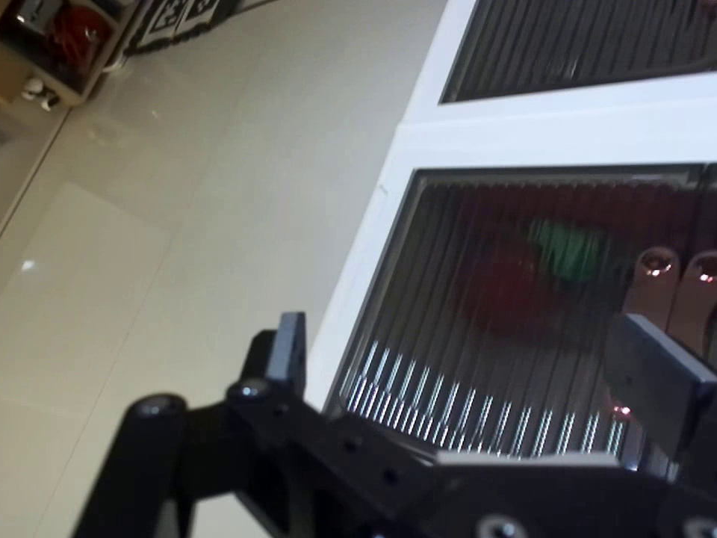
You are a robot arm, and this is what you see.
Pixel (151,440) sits 3.8 inches from the camera.
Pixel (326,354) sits 15.9 inches from the camera.
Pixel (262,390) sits 4.4 inches from the camera.
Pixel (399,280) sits 15.8 inches from the camera.
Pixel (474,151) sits 15.6 inches from the camera.
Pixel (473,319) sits 13.8 inches from the camera.
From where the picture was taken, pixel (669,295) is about 11.2 inches away.
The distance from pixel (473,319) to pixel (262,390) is 10.1 inches.
